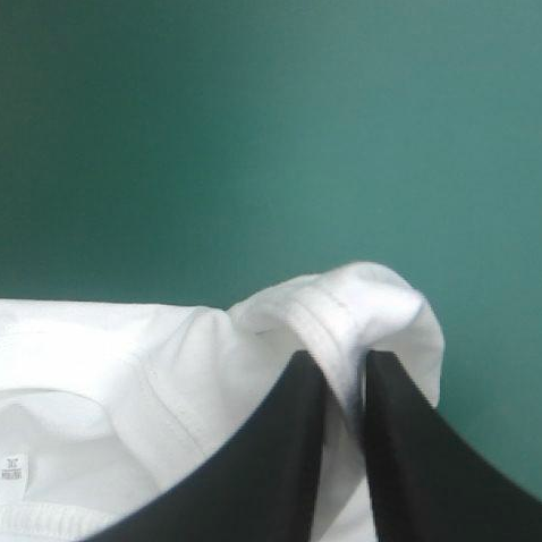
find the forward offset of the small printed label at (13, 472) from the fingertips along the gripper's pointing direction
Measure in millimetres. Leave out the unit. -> 46
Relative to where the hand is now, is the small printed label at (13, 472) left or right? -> left
